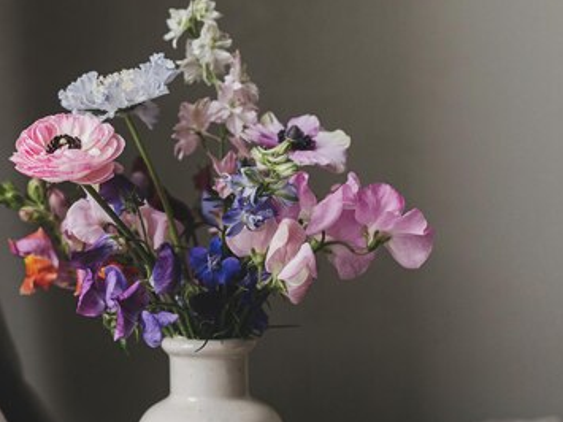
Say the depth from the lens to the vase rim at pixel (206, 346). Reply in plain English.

The distance from the camera to the vase rim at pixel (206, 346) is 937 millimeters.

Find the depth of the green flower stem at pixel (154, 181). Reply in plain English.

The distance between the lens and the green flower stem at pixel (154, 181) is 945 millimeters.

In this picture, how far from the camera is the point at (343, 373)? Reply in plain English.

The camera sees the point at (343, 373) at a depth of 1257 millimeters.

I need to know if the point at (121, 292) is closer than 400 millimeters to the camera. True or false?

false

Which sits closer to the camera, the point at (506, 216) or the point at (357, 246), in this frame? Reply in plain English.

Depth-wise, of the point at (506, 216) and the point at (357, 246), the nearer is the point at (357, 246).

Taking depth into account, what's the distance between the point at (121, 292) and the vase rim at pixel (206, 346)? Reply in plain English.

Measured in 3D, the distance from the point at (121, 292) to the vase rim at pixel (206, 346) is 58 millimeters.

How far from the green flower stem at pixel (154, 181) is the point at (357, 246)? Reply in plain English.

The real-world distance between the point at (357, 246) and the green flower stem at pixel (154, 181) is approximately 110 millimeters.

